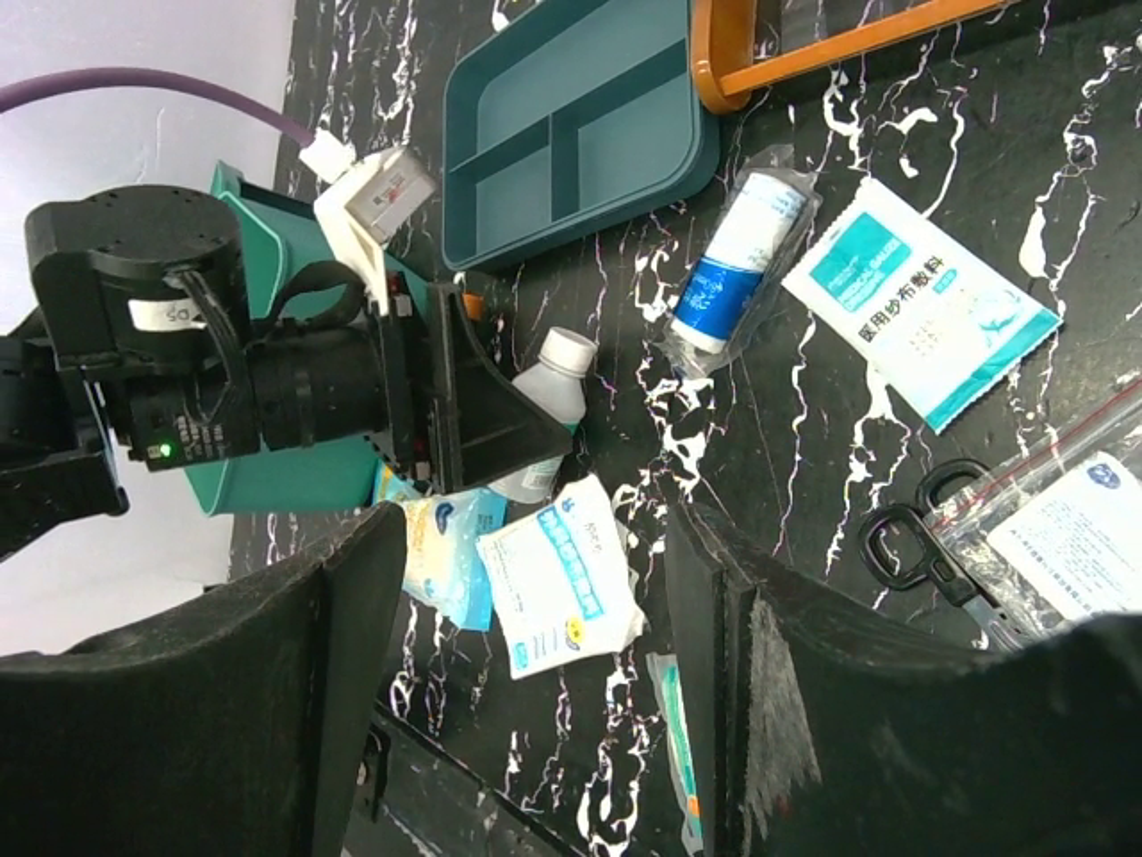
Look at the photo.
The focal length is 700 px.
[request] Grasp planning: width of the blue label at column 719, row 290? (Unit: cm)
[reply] 3
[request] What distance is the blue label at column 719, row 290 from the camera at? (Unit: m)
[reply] 0.33
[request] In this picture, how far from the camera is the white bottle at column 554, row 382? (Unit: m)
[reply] 0.40
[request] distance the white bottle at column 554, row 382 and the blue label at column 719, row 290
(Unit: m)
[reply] 0.11
